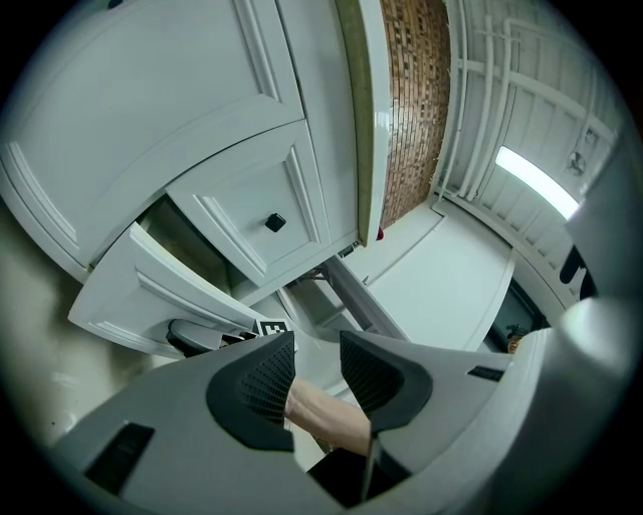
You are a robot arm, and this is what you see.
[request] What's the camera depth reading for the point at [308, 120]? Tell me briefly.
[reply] Its depth is about 17.7 centimeters.
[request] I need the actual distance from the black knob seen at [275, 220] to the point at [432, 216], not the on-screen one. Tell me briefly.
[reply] Somewhere around 204.7 centimeters.
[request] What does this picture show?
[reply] It shows a sideways wide-angle view of white kitchen cabinets with an open drawer, a brick-patterned wall and a white ceiling with pipes and a bright light, with gripper jaws in the foreground.
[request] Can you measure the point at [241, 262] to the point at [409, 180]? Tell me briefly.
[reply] Straight line: 161.3 centimeters.
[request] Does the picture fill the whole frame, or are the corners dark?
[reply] The corners are dark, as the picture has a rounded wide-angle view.
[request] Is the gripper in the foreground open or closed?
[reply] The gripper is open, with a gap between its two black fingers.
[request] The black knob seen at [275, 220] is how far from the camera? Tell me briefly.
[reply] About 24.9 centimeters from the camera.
